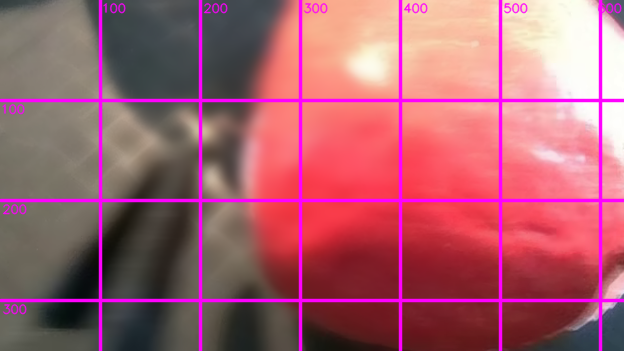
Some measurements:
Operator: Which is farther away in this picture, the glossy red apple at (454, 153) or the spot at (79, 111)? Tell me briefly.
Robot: the spot at (79, 111)
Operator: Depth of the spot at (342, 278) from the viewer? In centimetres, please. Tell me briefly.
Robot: Somewhere near 9.4 centimetres.
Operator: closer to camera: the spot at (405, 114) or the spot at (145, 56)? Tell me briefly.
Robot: The spot at (405, 114).
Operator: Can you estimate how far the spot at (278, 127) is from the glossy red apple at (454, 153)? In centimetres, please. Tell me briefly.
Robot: Roughly 2.8 centimetres in a straight line.
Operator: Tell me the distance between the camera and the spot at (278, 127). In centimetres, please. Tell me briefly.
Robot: It's about 9.4 centimetres away.
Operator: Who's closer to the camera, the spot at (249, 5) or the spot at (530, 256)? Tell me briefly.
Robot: Looks like the spot at (530, 256).
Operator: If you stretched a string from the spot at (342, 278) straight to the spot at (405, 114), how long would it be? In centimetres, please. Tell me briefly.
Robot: About 2.9 centimetres apart.
